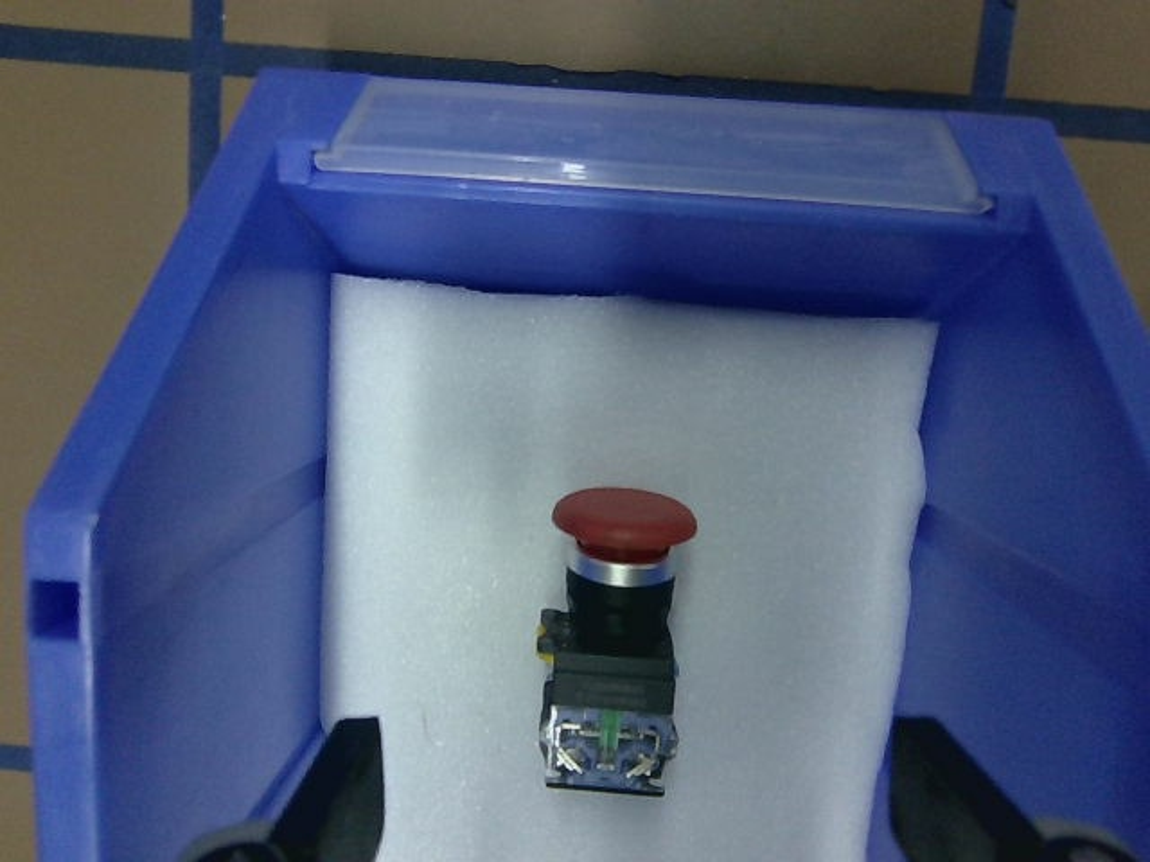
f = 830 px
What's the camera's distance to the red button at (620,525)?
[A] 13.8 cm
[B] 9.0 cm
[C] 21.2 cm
[C] 21.2 cm
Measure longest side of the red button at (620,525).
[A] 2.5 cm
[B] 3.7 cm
[B] 3.7 cm
